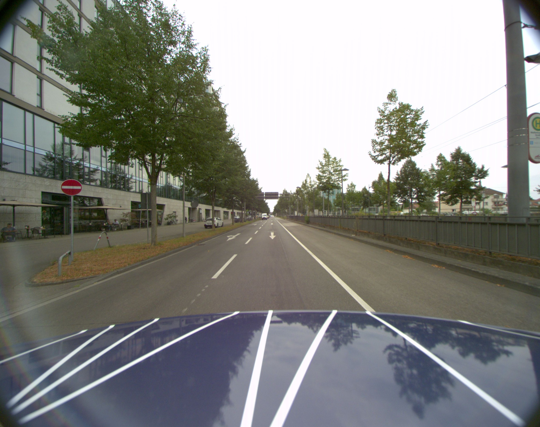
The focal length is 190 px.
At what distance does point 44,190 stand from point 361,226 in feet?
81.4

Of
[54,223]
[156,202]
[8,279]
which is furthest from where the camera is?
[54,223]

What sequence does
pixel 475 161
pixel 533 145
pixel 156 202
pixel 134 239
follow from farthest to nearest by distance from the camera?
pixel 475 161 > pixel 134 239 > pixel 156 202 > pixel 533 145

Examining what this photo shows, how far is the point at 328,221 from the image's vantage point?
17763mm

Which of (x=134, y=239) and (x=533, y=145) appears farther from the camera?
(x=134, y=239)

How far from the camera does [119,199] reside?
23552 millimetres

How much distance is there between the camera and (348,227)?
1310 centimetres

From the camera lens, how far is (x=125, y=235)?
1762 cm

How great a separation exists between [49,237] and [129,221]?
367 inches

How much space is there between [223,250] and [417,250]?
26.6 ft

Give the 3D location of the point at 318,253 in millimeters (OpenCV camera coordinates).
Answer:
(2027, 1603, 8036)

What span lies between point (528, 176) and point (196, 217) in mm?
50619

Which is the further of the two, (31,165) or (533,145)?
(31,165)

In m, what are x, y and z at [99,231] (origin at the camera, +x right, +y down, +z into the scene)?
(-18.95, 1.74, 20.94)

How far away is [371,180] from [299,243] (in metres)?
47.2

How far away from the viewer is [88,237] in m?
16.4

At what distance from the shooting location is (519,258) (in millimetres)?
4002

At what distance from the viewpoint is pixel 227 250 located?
31.2 ft

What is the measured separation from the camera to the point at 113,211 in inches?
893

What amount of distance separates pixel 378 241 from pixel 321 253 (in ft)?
10.6

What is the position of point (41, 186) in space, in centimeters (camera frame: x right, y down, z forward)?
(-1891, -240, 1561)

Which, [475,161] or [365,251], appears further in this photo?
[475,161]

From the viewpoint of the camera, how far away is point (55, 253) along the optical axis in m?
9.85
